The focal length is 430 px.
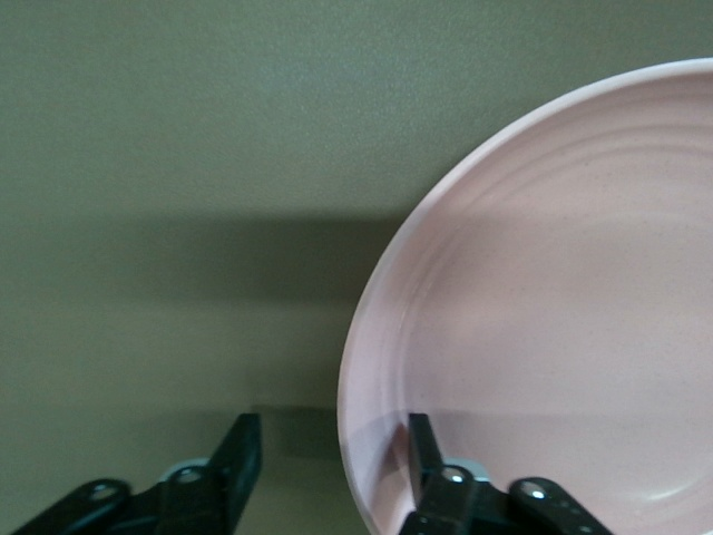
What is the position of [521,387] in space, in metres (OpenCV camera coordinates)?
(0.057, 0.041, 0.153)

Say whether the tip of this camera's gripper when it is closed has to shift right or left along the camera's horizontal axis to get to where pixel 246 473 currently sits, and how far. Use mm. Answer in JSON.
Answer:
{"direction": "left", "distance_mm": 28}

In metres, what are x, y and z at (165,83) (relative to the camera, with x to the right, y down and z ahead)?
(-0.060, -0.058, 0.132)

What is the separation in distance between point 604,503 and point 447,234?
0.12 m

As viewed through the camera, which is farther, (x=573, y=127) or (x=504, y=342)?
(x=504, y=342)

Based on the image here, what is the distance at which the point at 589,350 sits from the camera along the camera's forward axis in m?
0.15

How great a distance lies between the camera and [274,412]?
15.8 centimetres

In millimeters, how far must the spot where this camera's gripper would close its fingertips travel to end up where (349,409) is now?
33

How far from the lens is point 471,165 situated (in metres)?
0.12

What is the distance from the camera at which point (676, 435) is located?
0.16 m

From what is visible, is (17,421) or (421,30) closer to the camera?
(421,30)

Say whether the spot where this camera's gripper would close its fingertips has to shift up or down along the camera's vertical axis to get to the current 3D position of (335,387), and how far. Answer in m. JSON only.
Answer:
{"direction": "up", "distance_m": 0.021}

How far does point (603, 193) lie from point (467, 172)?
0.05 meters

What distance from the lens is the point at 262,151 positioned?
13.6cm

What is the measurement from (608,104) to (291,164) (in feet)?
0.31

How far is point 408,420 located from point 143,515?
0.09m

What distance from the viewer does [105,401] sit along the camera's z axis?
0.519 ft

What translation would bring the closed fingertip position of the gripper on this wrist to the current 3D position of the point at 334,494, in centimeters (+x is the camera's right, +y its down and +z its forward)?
(0.1, 2.4, 0.3)

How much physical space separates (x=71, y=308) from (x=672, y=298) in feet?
0.68

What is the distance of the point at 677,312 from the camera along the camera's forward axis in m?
0.14

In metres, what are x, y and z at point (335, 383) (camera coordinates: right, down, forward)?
(-0.009, 0.040, 0.155)

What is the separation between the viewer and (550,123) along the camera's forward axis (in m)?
0.12

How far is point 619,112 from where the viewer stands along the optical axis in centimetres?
12.3

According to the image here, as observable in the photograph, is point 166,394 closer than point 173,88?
No

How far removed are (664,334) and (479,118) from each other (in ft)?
0.32
